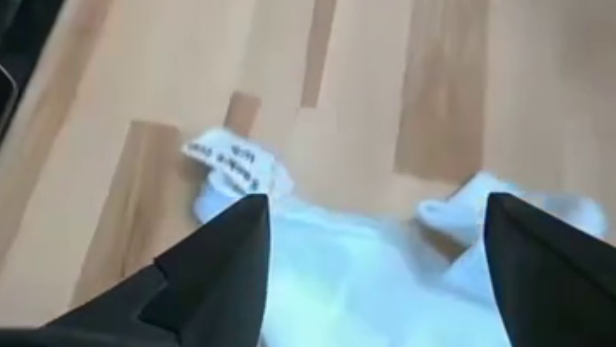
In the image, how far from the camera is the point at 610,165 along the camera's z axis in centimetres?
28.7

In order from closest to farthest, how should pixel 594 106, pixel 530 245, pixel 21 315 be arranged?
pixel 530 245 < pixel 21 315 < pixel 594 106

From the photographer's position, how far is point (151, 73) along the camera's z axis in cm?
27.5

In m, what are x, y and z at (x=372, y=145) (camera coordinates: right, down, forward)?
(0.032, -0.014, 0.276)

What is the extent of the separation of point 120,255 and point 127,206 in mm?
22

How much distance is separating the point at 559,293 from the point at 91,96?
24.3 centimetres

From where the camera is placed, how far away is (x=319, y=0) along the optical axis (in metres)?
0.30

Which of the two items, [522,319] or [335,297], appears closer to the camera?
[522,319]

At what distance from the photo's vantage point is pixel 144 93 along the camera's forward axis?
0.27 metres

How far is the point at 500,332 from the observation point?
0.25 metres

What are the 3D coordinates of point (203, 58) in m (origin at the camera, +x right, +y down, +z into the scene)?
(-0.054, -0.060, 0.281)

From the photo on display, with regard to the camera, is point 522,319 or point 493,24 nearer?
point 522,319

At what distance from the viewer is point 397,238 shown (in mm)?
258

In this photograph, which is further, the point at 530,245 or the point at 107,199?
the point at 107,199

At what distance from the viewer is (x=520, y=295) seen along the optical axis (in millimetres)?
89

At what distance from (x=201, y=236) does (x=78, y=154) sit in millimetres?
195

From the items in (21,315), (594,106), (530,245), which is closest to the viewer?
(530,245)

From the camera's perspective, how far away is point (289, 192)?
0.26 metres

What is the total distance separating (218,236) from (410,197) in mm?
195

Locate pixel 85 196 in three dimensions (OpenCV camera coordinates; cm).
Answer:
(-10.1, 1.0, 25.1)

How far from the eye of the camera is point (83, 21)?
0.920 feet

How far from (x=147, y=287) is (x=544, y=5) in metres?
0.32

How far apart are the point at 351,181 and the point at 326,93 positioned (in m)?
0.05
